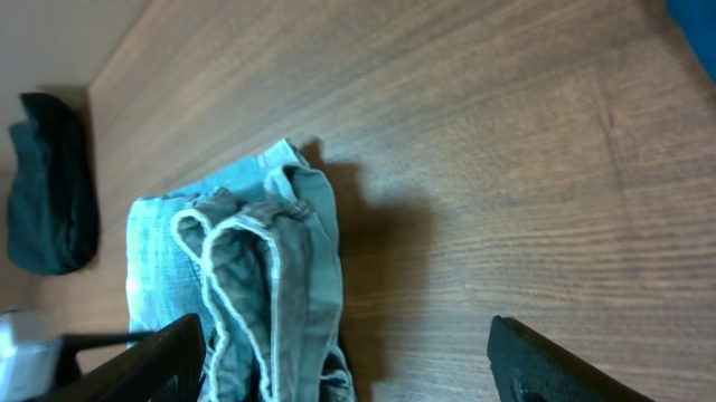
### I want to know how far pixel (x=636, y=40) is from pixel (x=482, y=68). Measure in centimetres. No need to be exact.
6 cm

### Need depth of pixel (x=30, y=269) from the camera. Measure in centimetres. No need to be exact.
63 cm

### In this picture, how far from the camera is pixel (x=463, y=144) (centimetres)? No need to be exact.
19 cm

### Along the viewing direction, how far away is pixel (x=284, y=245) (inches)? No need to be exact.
7 in

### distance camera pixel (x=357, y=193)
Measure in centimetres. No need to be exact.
24 cm

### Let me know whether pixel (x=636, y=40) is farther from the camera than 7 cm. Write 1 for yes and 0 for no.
1

